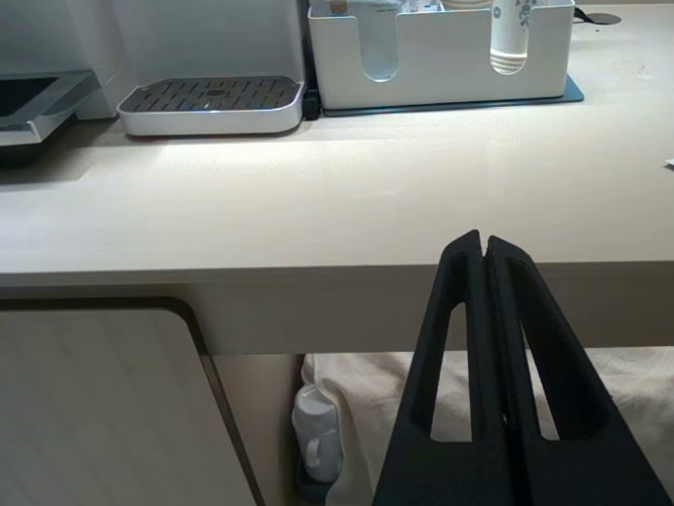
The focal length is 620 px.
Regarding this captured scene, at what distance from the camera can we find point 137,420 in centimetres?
61.5

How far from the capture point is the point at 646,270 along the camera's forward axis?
44.6 centimetres

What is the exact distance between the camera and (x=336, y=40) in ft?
2.166

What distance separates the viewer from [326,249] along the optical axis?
50.1 cm

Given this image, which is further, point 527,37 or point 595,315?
point 527,37

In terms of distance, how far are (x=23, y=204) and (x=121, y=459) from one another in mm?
269

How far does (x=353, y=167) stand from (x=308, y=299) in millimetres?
160

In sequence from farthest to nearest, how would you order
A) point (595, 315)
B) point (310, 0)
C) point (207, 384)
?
point (310, 0)
point (207, 384)
point (595, 315)

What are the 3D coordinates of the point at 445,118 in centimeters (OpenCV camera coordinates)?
(12.1, -14.8, 67.4)

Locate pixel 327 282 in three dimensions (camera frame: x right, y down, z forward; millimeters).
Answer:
(-6, 23, 490)

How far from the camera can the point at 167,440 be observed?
63.0 centimetres

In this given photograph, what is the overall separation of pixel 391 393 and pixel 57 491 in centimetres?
39.1

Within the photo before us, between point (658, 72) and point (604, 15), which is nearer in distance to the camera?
point (658, 72)

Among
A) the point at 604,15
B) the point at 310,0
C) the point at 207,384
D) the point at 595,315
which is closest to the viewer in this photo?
the point at 595,315

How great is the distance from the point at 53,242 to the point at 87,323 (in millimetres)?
74

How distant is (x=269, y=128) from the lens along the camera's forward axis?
67.1cm

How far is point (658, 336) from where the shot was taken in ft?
1.592

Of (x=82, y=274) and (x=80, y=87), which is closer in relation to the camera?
(x=82, y=274)

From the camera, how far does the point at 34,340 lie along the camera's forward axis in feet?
1.838

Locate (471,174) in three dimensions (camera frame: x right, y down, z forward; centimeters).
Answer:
(12.7, -7.4, 57.1)

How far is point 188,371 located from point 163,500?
23.5 centimetres

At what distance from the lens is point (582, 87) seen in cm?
71.0

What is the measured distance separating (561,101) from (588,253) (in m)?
0.292
